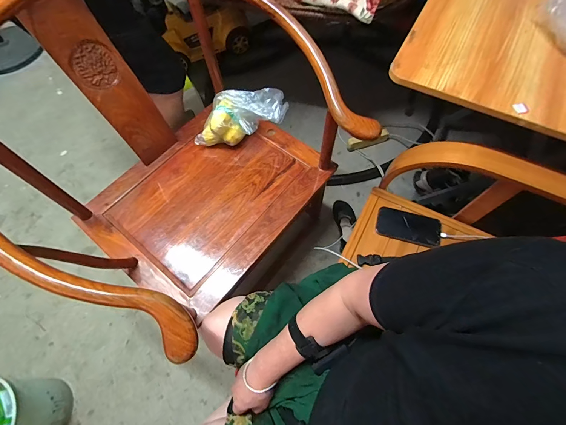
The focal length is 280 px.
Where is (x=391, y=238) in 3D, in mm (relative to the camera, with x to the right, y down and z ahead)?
(284, 68, 742)

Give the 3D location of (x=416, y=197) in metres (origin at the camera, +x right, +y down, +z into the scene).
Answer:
(0.539, -0.059, 1.149)

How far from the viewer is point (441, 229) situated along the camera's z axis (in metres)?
0.742

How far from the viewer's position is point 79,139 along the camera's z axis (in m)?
1.340

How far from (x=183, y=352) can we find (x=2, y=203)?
1.282 meters

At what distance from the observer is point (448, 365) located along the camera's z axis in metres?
0.212

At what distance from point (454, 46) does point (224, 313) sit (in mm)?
745

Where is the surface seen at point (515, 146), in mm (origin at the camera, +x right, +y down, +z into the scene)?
(894, -254, 1093)

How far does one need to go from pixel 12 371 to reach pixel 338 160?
4.644ft

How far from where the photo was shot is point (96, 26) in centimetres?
58.7

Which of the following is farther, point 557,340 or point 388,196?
point 388,196

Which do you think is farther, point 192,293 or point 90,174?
point 90,174

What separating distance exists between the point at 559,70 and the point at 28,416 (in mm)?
1481

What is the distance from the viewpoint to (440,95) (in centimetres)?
55.3

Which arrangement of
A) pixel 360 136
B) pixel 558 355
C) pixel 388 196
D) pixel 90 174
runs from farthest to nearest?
1. pixel 90 174
2. pixel 388 196
3. pixel 360 136
4. pixel 558 355

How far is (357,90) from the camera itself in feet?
5.599

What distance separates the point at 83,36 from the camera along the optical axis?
58.1 centimetres

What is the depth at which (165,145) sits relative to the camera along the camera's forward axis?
2.641 feet

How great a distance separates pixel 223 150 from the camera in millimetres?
841

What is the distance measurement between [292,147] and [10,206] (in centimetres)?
120.3

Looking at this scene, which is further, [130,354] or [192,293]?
[130,354]

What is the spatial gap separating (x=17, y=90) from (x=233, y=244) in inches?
63.60

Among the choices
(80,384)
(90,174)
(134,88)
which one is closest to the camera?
(134,88)
